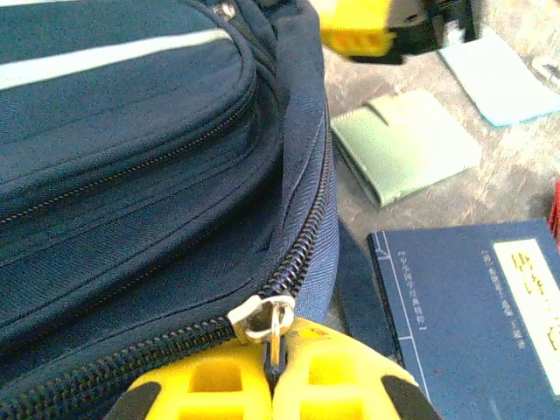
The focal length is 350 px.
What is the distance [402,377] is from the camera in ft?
0.206

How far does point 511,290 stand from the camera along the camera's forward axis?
0.718 feet

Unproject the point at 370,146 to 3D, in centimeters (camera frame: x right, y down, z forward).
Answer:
(7.0, -4.7, 25.4)

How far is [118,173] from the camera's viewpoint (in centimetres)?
12.7

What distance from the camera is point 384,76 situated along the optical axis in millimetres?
318

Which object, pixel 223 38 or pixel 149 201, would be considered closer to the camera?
pixel 149 201

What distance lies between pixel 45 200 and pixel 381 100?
24.6cm

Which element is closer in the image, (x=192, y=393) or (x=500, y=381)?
(x=192, y=393)

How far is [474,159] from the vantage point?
0.883ft

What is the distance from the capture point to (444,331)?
0.665ft

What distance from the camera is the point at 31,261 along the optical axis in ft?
0.386

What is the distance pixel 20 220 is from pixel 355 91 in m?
0.266

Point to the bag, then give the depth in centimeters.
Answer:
[131,175], 13.2 centimeters

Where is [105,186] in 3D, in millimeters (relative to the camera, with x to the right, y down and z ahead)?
(-63, -9, 127)

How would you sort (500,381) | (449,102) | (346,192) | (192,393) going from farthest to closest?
1. (449,102)
2. (346,192)
3. (500,381)
4. (192,393)

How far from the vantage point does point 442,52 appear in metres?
0.347

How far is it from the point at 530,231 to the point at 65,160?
280 millimetres
